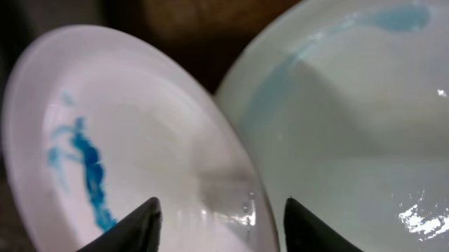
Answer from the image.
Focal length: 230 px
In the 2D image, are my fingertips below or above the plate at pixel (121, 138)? below
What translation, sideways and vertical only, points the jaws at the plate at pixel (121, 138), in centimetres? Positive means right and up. [-6.3, 0.4]
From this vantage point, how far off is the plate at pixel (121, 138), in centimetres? 14.2
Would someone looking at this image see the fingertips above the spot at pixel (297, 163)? no
